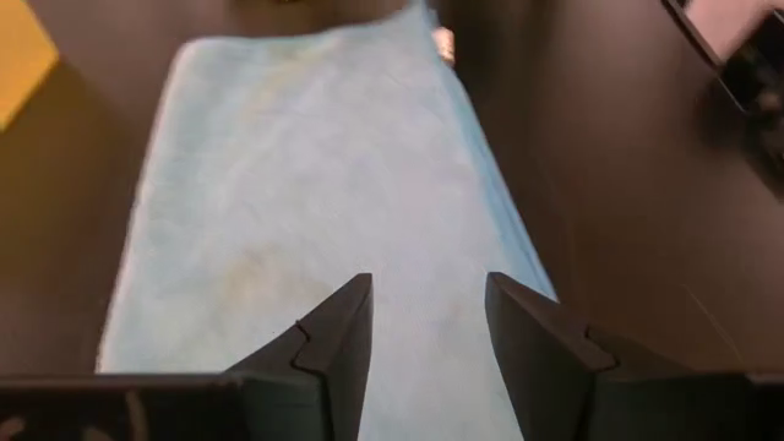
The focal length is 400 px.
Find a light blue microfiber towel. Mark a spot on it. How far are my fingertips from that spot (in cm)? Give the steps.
Where the fingertips would meet: pixel (432, 294), depth ≈ 11.0 cm
Light blue microfiber towel: pixel (322, 179), depth ≈ 23.9 cm
Ahead = object depth − fingertip depth = 23.9 − 11.0 = 12.9 cm
Right of the fingertips ≈ -5.4 cm
Down from the fingertips ≈ -4.6 cm
Straight-line distance = √(ahead² + right² + down²) = √(12.9² + (-5.4)² + (-4.6)²) = 14.7 cm
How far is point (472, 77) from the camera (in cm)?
28.7
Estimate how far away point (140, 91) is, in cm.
29.7
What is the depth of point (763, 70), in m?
0.219
